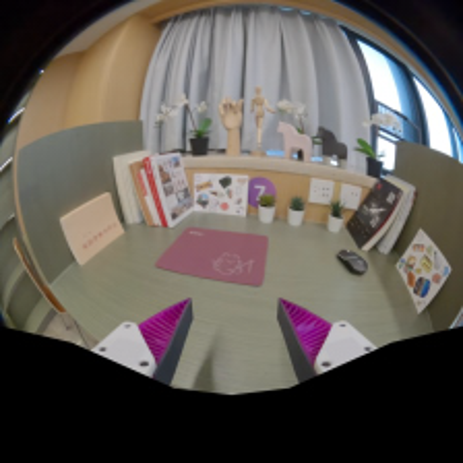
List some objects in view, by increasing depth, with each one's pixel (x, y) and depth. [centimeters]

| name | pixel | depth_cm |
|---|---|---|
| black computer mouse | [354, 263] | 37.7 |
| pink notebook | [94, 226] | 44.0 |
| book | [375, 215] | 44.9 |
| maroon mouse pad | [218, 255] | 45.8 |
| book | [135, 168] | 51.4 |
| small potted plant | [335, 222] | 54.6 |
| book | [166, 176] | 55.8 |
| book | [127, 193] | 56.6 |
| wooden hand model | [230, 112] | 58.4 |
| small potted plant | [296, 205] | 58.6 |
| white orchid plant | [166, 112] | 58.9 |
| pink horse figurine | [292, 139] | 60.0 |
| small potted plant | [265, 201] | 60.3 |
| wooden mannequin figure | [259, 102] | 62.3 |
| purple round sign | [257, 187] | 63.5 |
| sticker sheet | [213, 193] | 67.5 |

